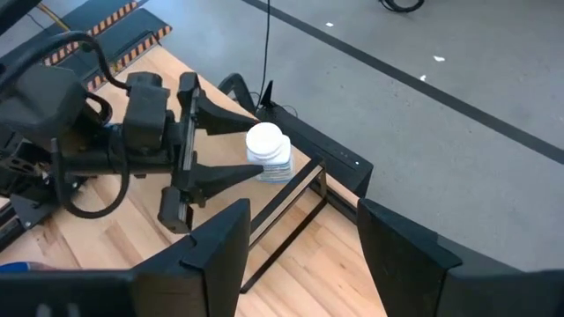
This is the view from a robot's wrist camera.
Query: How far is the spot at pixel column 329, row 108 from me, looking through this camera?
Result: Roughly 159.9 centimeters from the viewpoint.
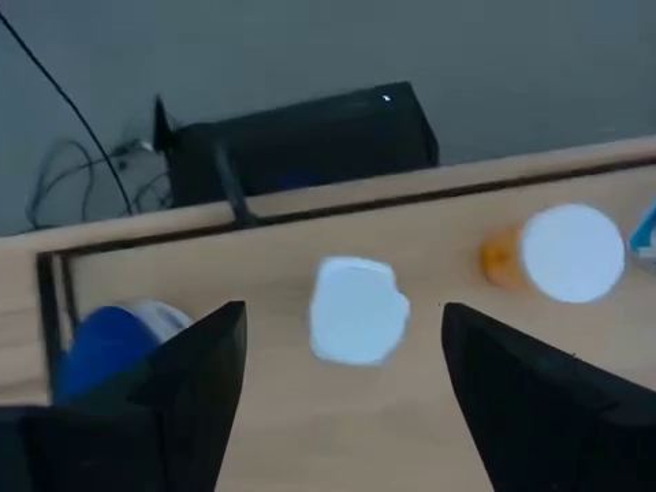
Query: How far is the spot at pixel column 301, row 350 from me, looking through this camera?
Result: Roughly 26.1 centimeters from the viewpoint.
